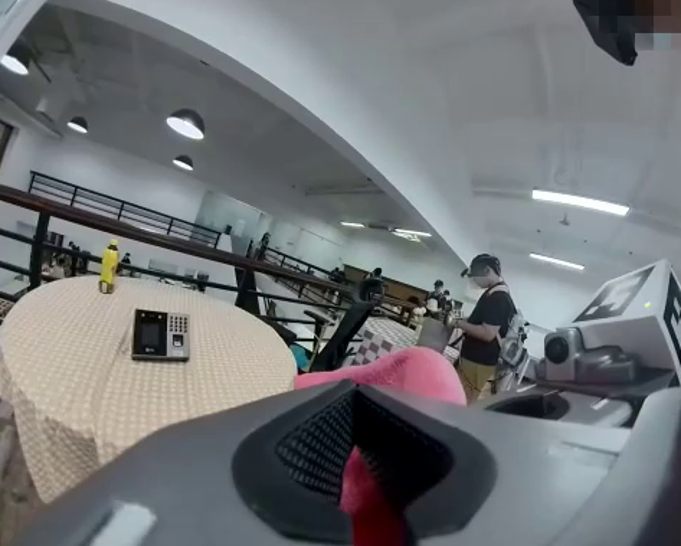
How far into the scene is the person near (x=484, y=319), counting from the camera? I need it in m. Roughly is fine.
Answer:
1.41 metres
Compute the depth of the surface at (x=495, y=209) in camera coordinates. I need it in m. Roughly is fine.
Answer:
4.18 metres
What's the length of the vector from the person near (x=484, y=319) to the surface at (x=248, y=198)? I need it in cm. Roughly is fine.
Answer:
687 centimetres
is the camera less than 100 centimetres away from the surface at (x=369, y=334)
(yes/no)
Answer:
no
